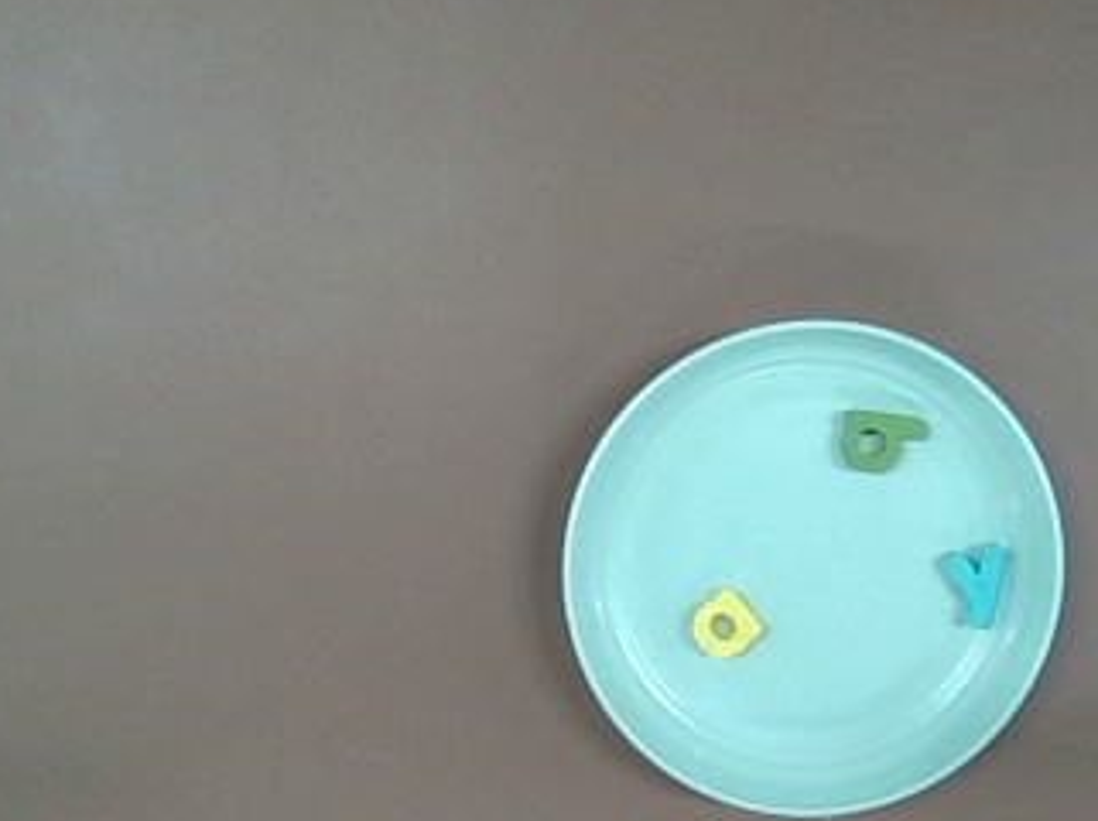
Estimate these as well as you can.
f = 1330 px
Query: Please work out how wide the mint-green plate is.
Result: 19.8 centimeters.
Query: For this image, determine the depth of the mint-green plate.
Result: 53.9 centimeters.
